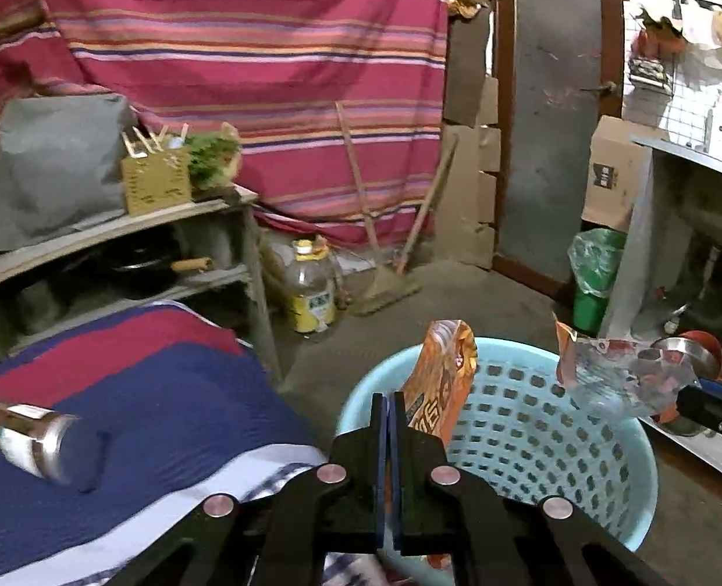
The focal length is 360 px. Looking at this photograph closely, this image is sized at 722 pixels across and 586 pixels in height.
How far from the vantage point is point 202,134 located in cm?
85.4

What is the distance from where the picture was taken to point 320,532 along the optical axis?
0.197ft

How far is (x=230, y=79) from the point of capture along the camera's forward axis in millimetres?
946

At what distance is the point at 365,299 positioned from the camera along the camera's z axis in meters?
1.387

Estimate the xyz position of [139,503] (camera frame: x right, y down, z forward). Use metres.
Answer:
(-0.156, 0.139, 0.181)

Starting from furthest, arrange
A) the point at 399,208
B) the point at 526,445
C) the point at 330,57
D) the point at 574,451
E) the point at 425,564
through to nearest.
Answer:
the point at 399,208 > the point at 330,57 > the point at 526,445 > the point at 574,451 > the point at 425,564

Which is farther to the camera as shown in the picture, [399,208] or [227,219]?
[399,208]

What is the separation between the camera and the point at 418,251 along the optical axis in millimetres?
1673

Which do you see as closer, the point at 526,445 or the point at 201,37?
the point at 526,445

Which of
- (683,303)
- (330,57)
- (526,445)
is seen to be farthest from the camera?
(330,57)

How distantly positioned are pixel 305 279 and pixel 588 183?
110.2 centimetres

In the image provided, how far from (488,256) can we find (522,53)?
99.3cm

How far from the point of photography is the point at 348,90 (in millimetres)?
1233

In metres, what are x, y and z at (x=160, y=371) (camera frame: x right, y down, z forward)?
(-0.193, 0.071, 0.300)

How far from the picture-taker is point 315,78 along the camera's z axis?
111.7cm

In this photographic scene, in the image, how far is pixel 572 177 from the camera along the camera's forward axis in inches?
48.04

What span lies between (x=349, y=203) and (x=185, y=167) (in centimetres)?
77.2

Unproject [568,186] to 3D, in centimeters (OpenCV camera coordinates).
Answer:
(83.2, -45.1, 124.5)

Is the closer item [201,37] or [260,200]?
[201,37]

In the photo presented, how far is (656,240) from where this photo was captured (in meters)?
0.785

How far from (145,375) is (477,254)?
5.350 ft

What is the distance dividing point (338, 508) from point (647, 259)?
1098 mm

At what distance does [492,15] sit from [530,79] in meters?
0.383
